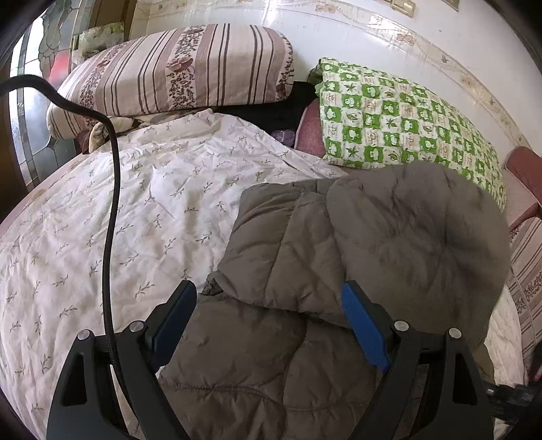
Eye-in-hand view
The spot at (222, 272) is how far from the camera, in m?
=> 0.196
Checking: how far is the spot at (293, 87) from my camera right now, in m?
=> 0.521
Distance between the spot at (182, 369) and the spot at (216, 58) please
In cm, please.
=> 53.4
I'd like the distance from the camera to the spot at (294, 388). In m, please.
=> 0.133
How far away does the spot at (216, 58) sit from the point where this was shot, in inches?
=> 13.5
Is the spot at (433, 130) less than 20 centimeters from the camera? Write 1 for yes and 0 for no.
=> 0
